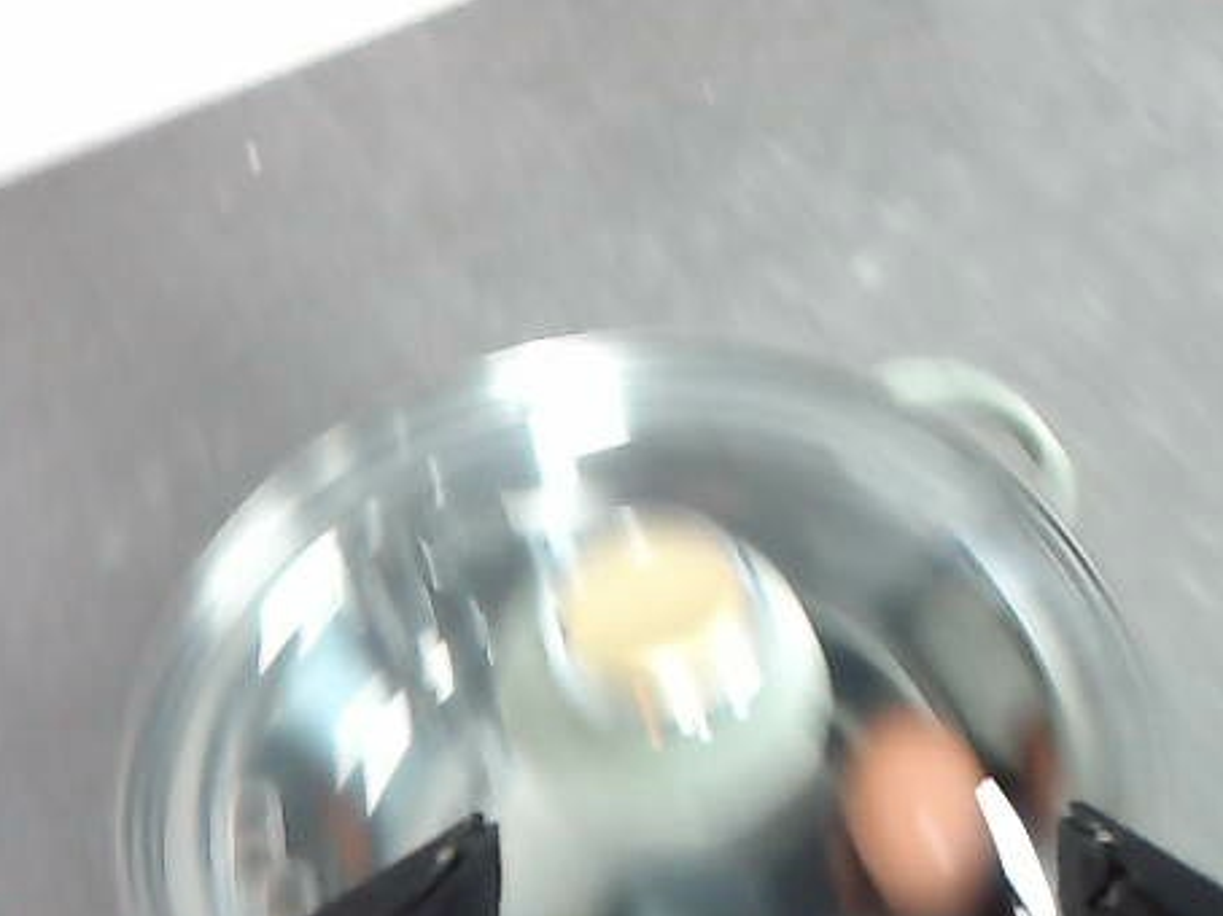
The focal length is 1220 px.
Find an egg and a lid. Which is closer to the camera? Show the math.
Egg: at (917, 831), depth ~ 33.9 cm
Lid: at (769, 666), depth ~ 26.1 cm
Comparison: 26.1 < 33.9
Closer to the camera: lid
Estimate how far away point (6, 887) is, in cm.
40.7
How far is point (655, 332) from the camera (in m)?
0.532
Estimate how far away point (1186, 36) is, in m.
0.651
